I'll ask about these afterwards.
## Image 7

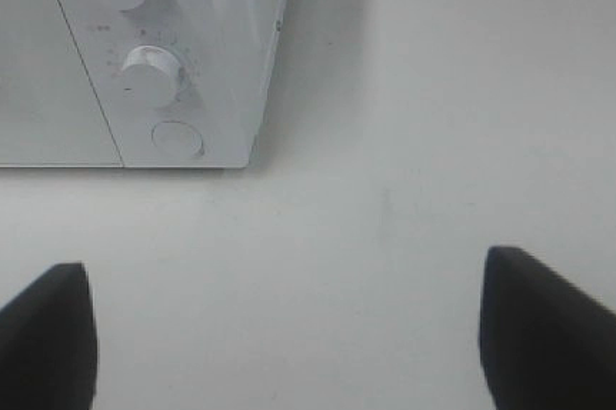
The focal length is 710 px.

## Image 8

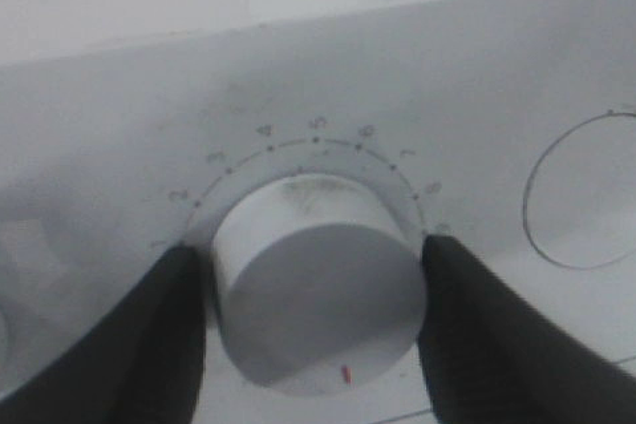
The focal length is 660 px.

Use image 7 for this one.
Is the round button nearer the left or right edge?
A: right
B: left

B: left

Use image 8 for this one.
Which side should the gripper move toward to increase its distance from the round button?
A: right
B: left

B: left

